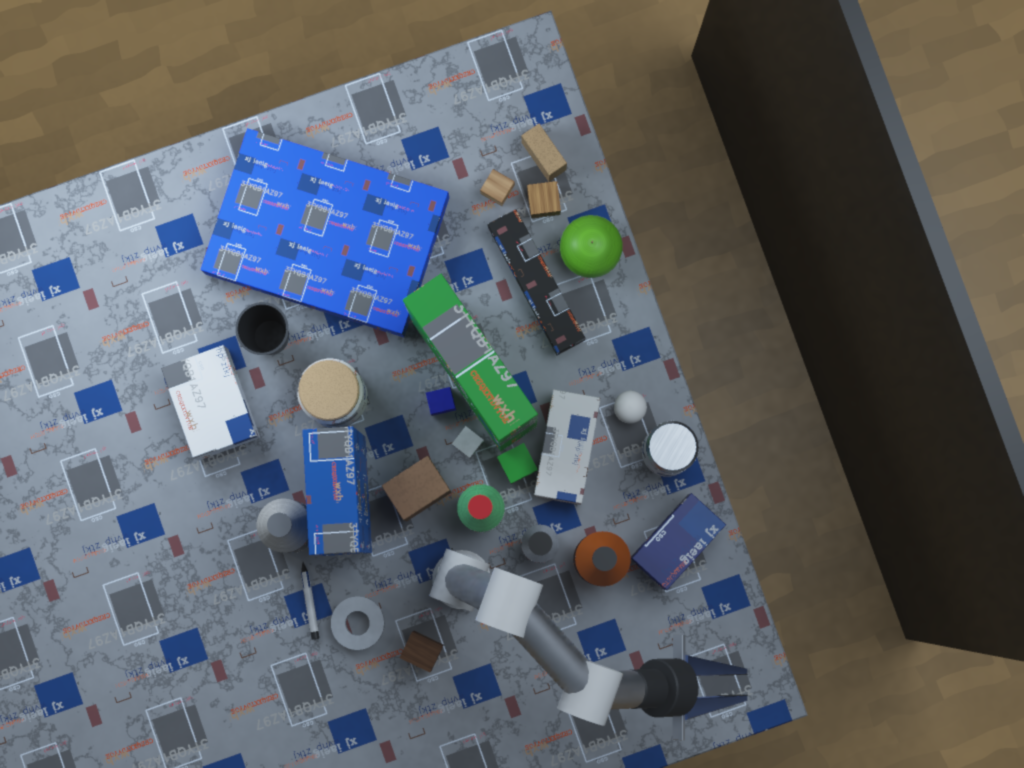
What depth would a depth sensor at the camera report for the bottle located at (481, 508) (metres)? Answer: 2.92
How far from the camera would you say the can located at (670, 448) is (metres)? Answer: 2.98
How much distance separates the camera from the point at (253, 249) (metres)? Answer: 3.07
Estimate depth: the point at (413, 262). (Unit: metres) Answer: 3.07
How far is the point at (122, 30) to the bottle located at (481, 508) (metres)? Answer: 1.35
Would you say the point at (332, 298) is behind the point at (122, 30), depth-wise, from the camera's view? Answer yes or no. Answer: no
